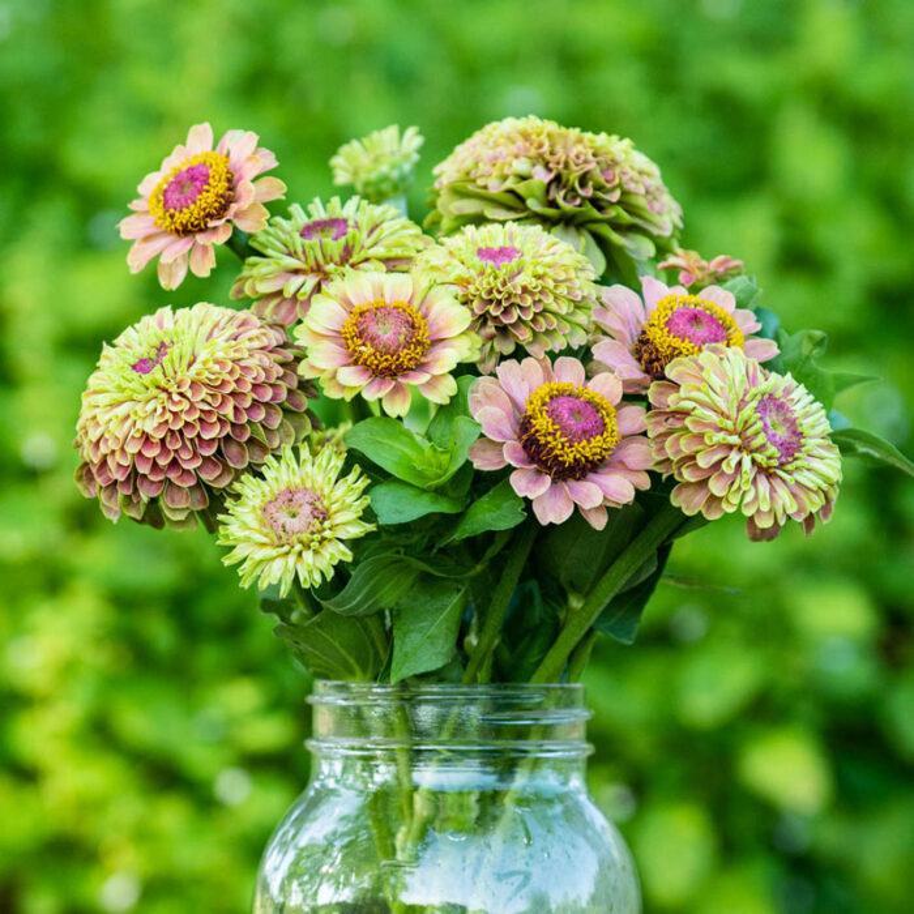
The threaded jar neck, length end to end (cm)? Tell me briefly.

7.0 centimetres.

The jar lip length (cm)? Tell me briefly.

Looks like 7.0 centimetres.

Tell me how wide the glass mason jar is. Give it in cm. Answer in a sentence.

It measures about 7.9 centimetres.

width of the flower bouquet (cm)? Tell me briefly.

About 20.5 centimetres.

